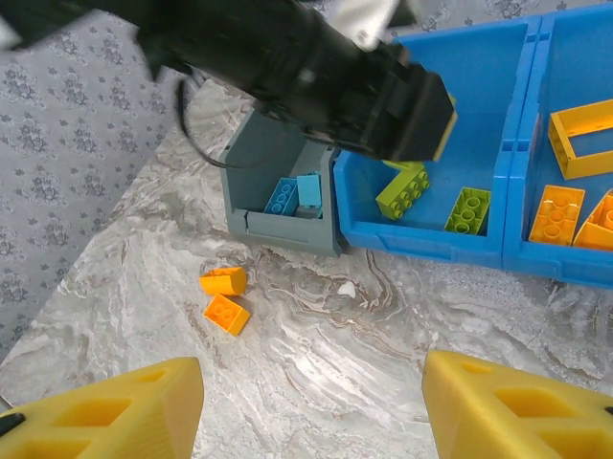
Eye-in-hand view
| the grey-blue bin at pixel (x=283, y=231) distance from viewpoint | 0.426 m |
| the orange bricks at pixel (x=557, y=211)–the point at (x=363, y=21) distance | 0.247 m |
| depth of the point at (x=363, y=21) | 0.222 m |
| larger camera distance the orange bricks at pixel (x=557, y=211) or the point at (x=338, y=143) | the orange bricks at pixel (x=557, y=211) |
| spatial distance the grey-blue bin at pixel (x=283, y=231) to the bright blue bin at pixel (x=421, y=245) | 0.155 m |
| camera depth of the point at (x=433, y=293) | 0.369 m |
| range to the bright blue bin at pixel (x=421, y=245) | 0.351 m |
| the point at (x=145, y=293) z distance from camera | 0.544 m |
